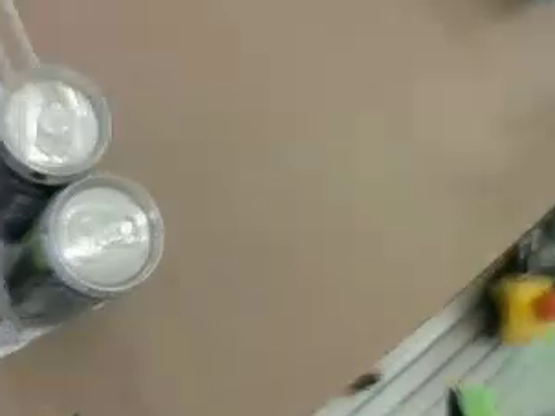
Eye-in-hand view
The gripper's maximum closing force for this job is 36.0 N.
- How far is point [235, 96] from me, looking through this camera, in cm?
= 53.3
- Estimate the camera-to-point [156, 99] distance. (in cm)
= 49.2
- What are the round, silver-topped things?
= They are drink cans seen from above.
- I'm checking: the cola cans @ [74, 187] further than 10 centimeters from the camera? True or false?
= true
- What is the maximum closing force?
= 36.0 N
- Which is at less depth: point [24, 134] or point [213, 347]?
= point [24, 134]
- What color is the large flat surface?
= Plain brown.
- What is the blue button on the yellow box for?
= The button is red, not blue; it looks like an emergency stop.
